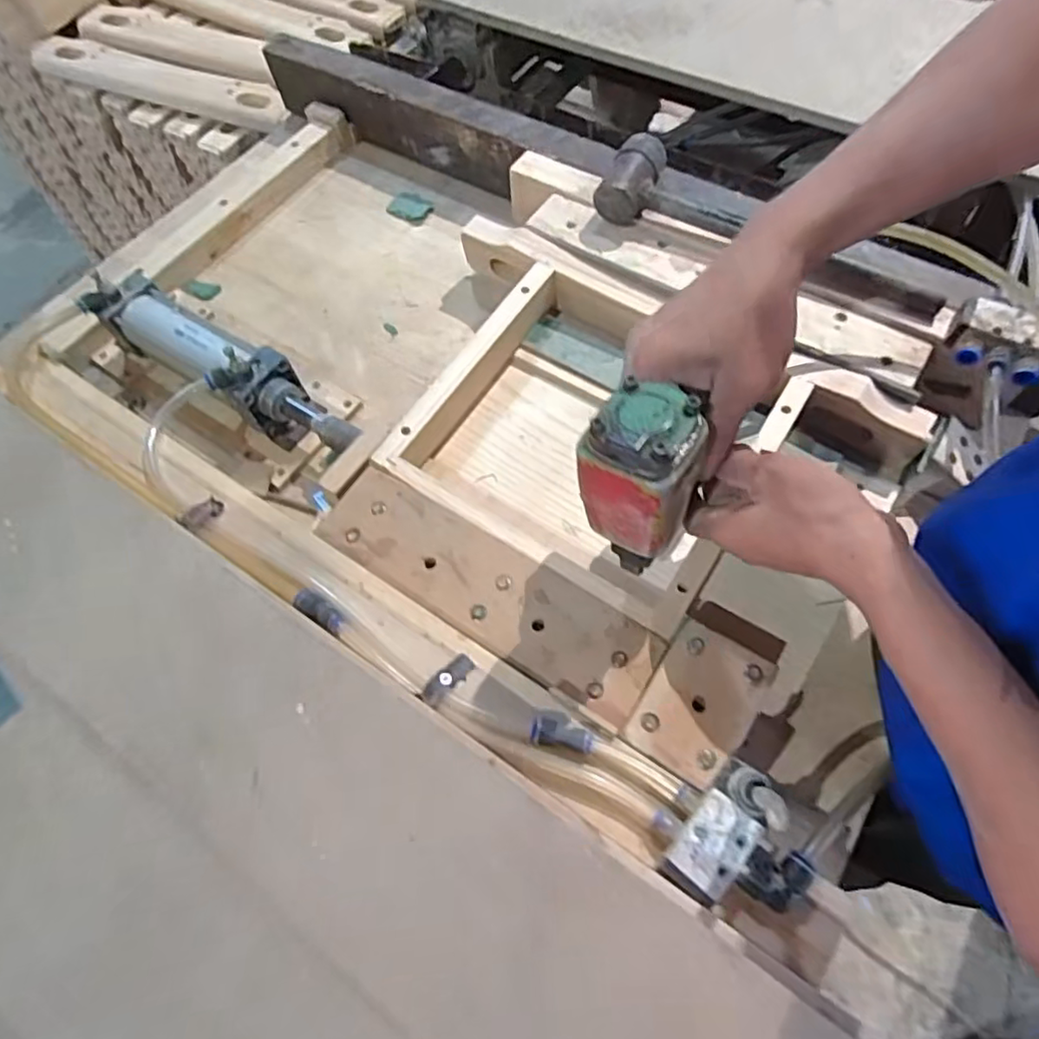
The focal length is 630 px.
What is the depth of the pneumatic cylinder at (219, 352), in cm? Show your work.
Endpoints: (92, 277), (351, 443)
Actual size ~ 30.3 cm
Apparent size = sqrt((351 - 92)**2 + (443 - 277)**2) = 308 px
Depth = focal length * actual size / apparent size = 630 * 30.3 / 308 = 62.0 cm
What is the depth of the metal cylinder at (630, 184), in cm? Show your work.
Endpoints: (657, 136), (608, 222)
Actual size ~ 10.0 cm
Apparent size = sqrt((657 - 608)**2 + (222 - 136)**2) = 99 px
Depth = focal length * actual size / apparent size = 630 * 10.0 / 99 = 63.6 cm
